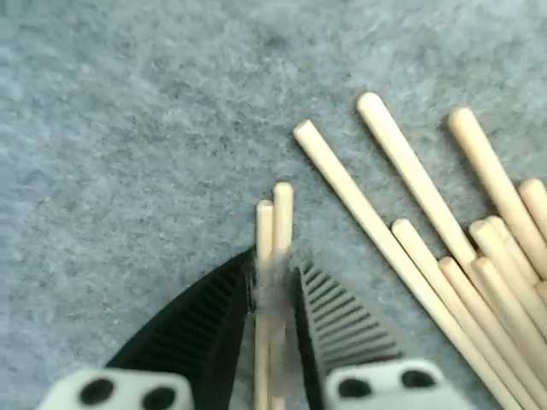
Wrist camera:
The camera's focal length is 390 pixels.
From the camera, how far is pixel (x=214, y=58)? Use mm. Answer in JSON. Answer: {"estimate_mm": 95}
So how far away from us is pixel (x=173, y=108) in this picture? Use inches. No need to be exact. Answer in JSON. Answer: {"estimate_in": 4}
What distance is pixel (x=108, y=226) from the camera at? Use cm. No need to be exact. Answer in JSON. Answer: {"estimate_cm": 12}
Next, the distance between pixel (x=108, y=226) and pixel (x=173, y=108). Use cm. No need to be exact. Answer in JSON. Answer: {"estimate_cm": 5}
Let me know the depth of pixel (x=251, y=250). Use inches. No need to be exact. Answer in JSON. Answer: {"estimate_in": 5}
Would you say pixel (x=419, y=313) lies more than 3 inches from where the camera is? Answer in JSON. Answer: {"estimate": true}
